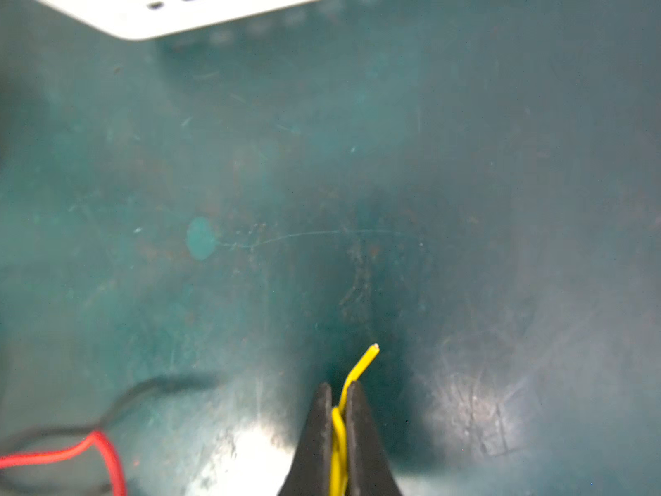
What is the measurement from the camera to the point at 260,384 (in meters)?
0.107

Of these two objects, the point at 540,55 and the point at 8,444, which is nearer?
the point at 540,55

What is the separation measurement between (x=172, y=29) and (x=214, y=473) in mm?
158

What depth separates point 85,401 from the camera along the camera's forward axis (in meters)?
0.114

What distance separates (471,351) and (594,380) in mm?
42

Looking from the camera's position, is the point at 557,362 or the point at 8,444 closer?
the point at 557,362

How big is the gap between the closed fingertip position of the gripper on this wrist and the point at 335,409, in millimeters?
6

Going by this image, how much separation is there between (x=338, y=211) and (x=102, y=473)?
0.432ft

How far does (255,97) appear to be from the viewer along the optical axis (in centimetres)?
10.7

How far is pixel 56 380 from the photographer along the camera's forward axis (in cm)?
11.5

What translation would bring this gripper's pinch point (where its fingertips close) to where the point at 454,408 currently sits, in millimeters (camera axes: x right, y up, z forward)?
(42, -6, 4)

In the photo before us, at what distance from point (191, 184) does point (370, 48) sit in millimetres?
84

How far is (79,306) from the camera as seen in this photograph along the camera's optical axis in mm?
114

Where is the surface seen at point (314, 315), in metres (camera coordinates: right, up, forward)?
(-0.006, -0.023, 0.105)

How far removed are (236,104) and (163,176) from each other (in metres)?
0.039

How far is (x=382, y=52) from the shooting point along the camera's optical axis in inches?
4.04

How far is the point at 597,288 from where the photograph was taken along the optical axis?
9.5 centimetres

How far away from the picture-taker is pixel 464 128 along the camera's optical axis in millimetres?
99

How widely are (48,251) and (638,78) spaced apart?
0.757 feet

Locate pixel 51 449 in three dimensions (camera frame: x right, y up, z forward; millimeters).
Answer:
(-109, -74, 115)

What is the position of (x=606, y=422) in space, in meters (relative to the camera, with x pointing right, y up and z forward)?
(0.095, -0.056, 0.094)

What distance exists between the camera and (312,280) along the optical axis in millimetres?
105

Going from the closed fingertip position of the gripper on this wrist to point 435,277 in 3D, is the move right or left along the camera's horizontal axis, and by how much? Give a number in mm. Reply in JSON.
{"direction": "right", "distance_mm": 36}

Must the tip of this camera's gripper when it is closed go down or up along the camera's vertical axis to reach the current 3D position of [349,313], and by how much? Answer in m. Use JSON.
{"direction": "up", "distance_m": 0.025}
